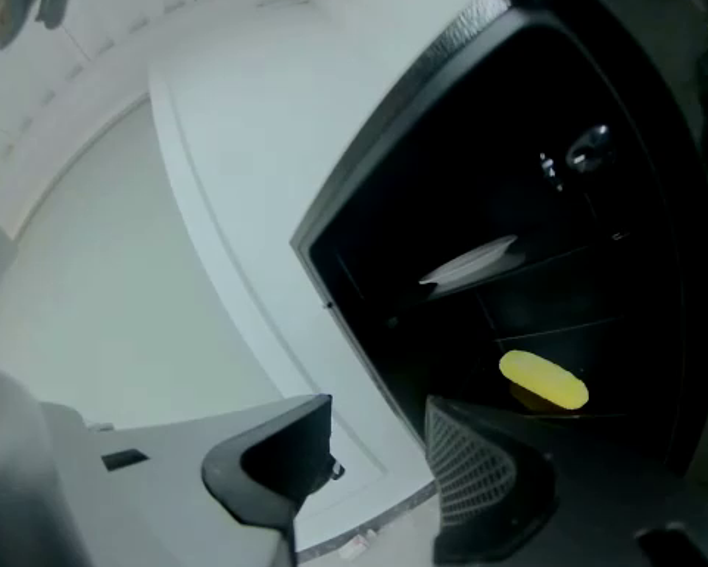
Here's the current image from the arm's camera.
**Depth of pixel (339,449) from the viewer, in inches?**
approx. 26.7 inches

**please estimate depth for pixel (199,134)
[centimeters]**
approx. 70.9 centimeters

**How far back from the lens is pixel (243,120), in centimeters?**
approx. 72.9 centimeters

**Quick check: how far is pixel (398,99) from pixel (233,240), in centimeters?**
approx. 71.4 centimeters

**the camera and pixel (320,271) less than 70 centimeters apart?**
yes

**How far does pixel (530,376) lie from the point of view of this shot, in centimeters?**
approx. 25.0 centimeters

